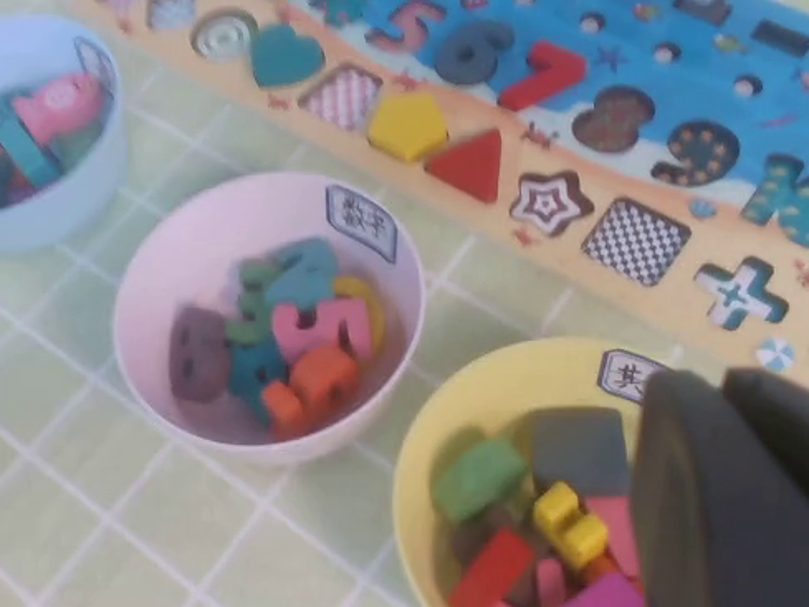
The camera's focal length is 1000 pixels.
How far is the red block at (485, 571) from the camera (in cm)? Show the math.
Real size ≈ 1.5 cm
Edges: (472, 561), (509, 591)
Size in pixels = √((509 − 472)² + (591 − 561)²) = 48 px
Depth = focal length × real size / size in pixels = 1000 × 1.5 / 48 = 31.2 cm
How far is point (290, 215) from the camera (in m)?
0.434
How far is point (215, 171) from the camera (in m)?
0.481
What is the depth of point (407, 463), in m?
0.348
